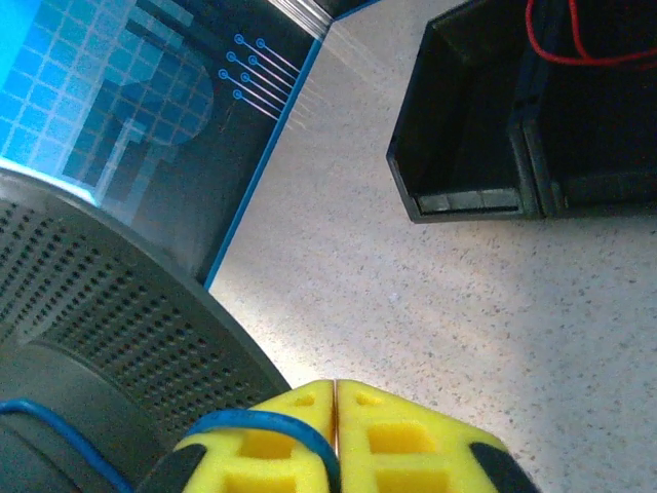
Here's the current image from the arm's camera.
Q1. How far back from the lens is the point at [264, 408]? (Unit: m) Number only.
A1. 0.077

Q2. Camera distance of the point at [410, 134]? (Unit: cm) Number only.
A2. 34.8

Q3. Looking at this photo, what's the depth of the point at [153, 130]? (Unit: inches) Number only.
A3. 28.1

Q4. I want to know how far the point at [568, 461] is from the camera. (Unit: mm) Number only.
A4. 233

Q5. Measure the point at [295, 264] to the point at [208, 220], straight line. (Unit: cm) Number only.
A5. 32.3

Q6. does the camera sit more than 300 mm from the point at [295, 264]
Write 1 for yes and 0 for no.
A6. 1

